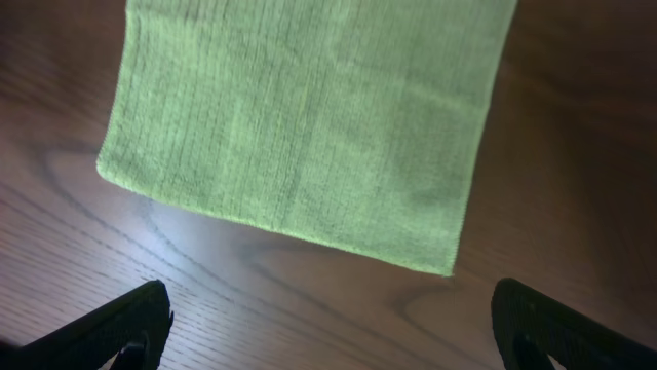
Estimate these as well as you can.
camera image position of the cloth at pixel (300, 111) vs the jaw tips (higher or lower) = higher
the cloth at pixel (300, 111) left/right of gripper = left
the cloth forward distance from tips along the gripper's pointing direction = 20.5 cm
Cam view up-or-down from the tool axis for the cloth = up
